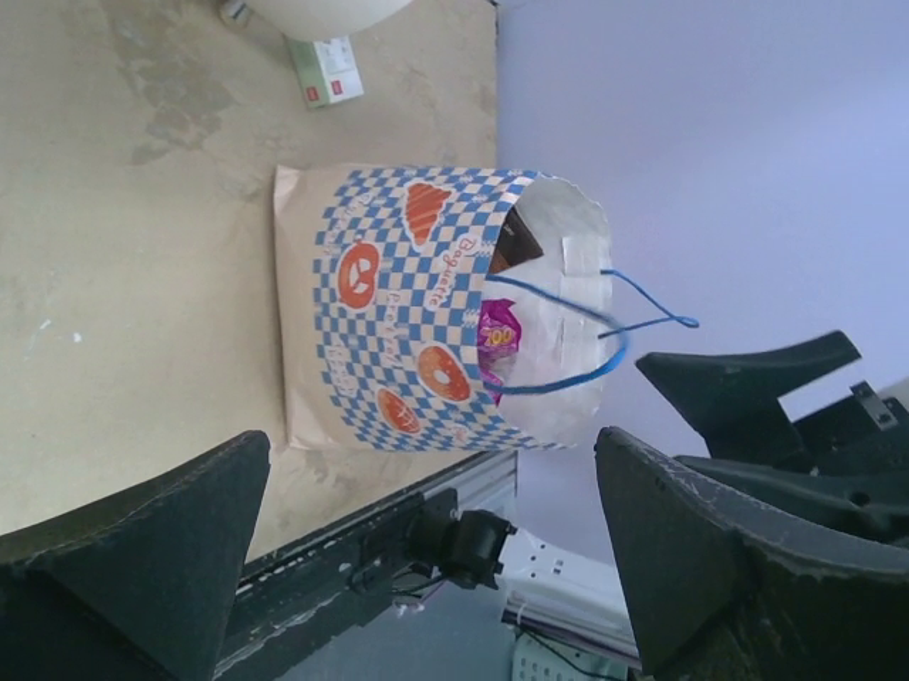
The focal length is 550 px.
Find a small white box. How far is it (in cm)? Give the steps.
Position in the image: (330, 73)
Endpoints: (297, 74), (354, 57)
Apparent size = √((354 − 297)² + (74 − 57)²) = 59 px
Real size ≈ 6.1 cm
Distance from the camera = focal length × real size / apparent size = 550 × 6.1 / 59 = 56.9 cm
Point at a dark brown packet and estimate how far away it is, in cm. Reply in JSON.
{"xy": [514, 246], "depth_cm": 60.8}
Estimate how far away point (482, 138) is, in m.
0.852
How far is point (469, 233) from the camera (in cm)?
37.1
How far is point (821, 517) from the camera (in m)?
0.239
